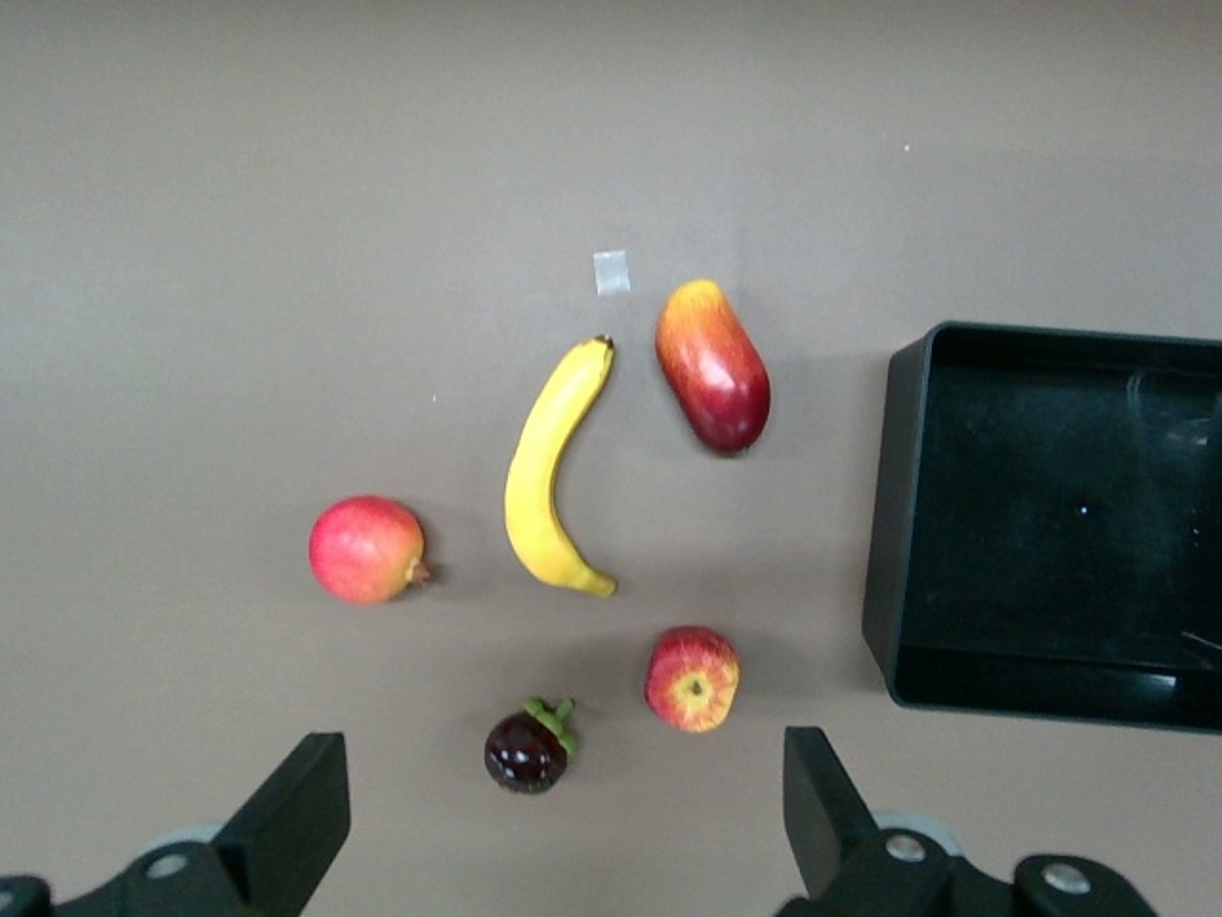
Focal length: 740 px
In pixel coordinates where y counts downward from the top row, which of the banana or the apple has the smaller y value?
the banana
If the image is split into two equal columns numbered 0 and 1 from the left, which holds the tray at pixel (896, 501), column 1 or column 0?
column 1
